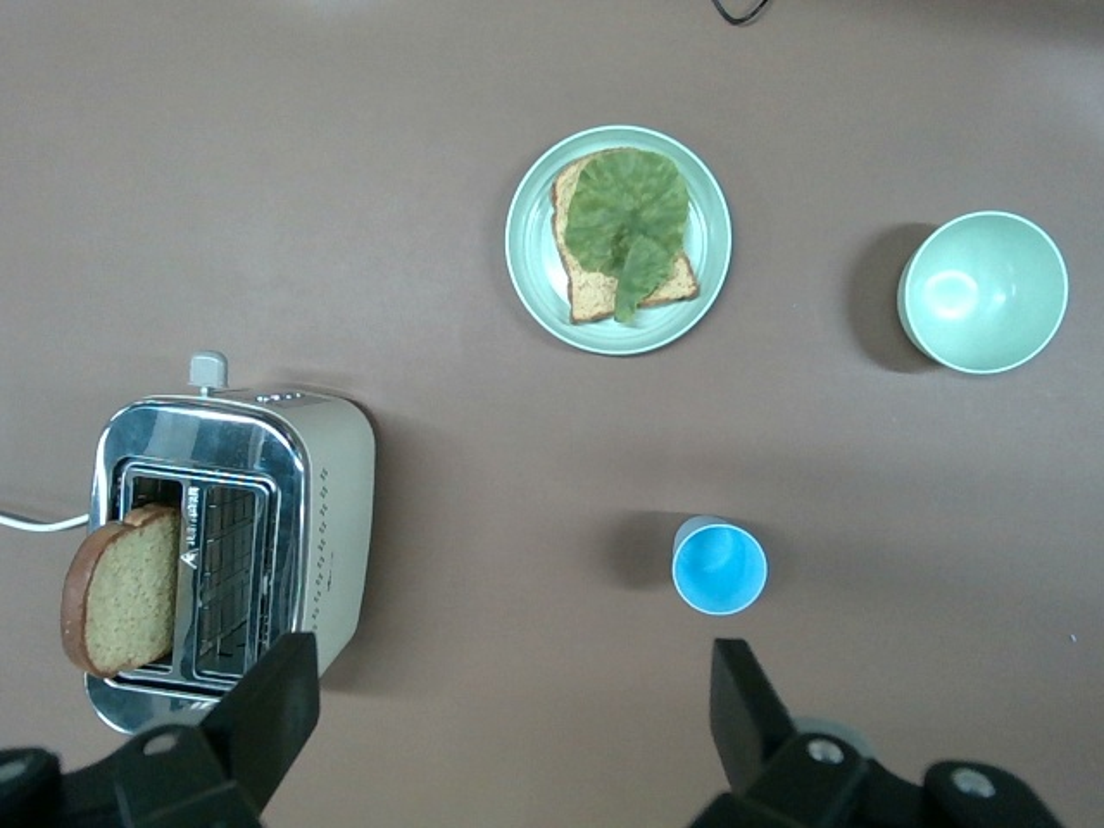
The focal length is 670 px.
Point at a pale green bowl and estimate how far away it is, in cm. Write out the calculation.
Position in the image: (984, 292)
Edge pixels: (983, 213), (983, 373)
Apparent size = 373 - 213 = 160 px
Physical size ≈ 13.5 cm
Distance = focal length * physical size / apparent size = 670 * 13.5 / 160 = 56.5 cm
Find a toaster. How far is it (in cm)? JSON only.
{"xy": [266, 473], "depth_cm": 45.7}
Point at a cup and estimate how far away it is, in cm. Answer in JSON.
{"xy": [718, 568], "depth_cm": 60.8}
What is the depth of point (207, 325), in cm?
63.0
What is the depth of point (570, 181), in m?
0.584
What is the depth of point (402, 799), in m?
0.666
